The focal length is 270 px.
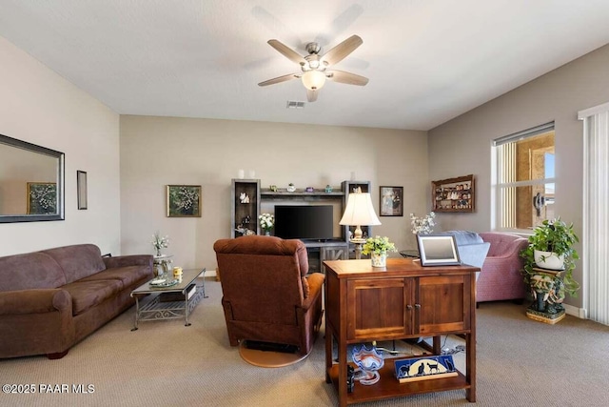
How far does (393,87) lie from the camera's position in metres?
3.89

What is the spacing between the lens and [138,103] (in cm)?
447

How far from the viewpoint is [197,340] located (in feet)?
8.98

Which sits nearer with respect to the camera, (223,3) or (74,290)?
(223,3)

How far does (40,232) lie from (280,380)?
326 centimetres

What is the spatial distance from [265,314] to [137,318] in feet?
5.50

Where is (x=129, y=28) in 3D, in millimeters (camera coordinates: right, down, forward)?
(-1656, -1660, 2596)

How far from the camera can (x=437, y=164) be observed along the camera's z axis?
576 cm

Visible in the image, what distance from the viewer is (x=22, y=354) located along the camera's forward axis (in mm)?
2330

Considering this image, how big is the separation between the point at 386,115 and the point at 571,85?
2.48m

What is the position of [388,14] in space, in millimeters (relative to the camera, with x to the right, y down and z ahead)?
(749, -1676, 2436)

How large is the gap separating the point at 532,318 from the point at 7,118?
6.09 m

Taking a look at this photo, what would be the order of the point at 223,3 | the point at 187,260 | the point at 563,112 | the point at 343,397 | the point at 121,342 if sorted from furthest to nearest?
the point at 187,260
the point at 563,112
the point at 121,342
the point at 223,3
the point at 343,397

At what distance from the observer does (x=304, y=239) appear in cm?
528

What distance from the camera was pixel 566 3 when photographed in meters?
2.30

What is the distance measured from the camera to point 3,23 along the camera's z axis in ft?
8.32

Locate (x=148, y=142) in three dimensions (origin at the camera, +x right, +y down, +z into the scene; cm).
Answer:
(-289, -113, 509)

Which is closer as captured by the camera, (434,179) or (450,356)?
(450,356)

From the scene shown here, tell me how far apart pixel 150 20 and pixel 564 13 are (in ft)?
12.1

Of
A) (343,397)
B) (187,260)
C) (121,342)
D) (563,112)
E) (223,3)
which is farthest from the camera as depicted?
(187,260)

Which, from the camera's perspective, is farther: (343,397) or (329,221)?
(329,221)

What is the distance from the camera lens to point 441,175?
222 inches

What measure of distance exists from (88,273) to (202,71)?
295 centimetres
